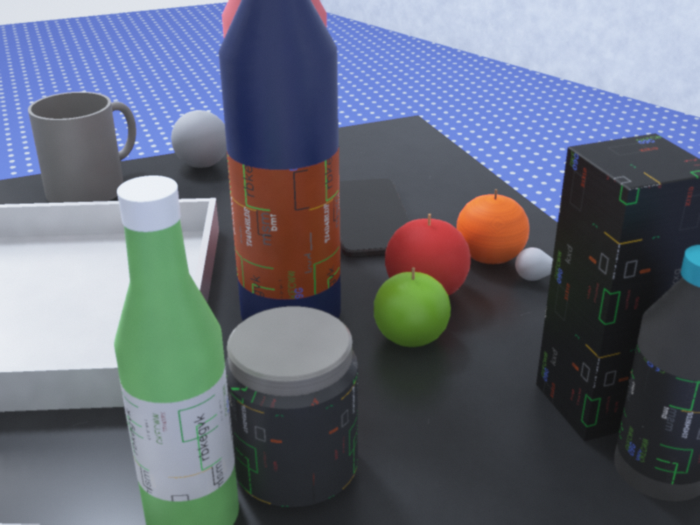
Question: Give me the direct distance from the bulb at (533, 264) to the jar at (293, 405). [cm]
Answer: 34.3

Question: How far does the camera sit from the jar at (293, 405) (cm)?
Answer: 50.9

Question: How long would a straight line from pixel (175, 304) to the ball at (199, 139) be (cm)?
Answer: 54.7

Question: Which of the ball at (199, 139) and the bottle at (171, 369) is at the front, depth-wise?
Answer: bottle

